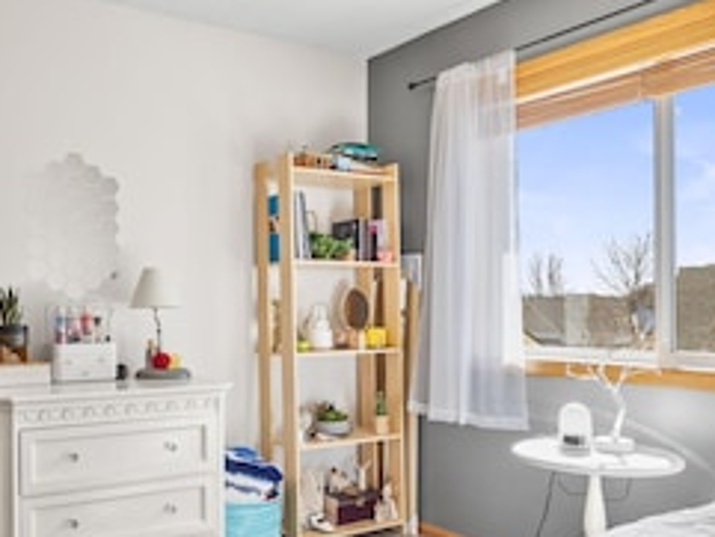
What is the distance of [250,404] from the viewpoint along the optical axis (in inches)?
142

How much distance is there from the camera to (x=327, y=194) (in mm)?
3956

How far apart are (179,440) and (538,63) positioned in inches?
85.6

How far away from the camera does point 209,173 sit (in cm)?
352

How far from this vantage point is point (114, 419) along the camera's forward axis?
2.64 m

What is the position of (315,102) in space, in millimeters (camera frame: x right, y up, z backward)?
(-263, 878, -3996)

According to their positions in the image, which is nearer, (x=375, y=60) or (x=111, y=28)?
(x=111, y=28)

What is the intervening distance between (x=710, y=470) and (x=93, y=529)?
2.19m

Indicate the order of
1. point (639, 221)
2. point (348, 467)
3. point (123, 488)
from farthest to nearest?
point (348, 467), point (639, 221), point (123, 488)

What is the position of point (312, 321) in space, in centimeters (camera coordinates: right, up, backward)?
(-26, -27, -368)

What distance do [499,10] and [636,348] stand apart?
5.23 ft

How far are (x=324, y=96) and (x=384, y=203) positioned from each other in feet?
2.24

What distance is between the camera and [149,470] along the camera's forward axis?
8.94 ft

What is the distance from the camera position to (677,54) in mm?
2974

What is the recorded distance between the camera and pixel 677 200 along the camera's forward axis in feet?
10.1

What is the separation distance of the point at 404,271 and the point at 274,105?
1088 millimetres

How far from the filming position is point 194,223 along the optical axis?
3.46 meters

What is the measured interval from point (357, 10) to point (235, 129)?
79 cm

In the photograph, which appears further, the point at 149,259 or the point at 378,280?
the point at 378,280

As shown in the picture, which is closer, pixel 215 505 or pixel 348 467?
pixel 215 505

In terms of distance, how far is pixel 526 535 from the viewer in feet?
10.9

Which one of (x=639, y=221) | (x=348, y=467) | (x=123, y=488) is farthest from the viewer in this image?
(x=348, y=467)

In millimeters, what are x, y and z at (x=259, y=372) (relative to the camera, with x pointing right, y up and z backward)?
(-512, -517, -3598)
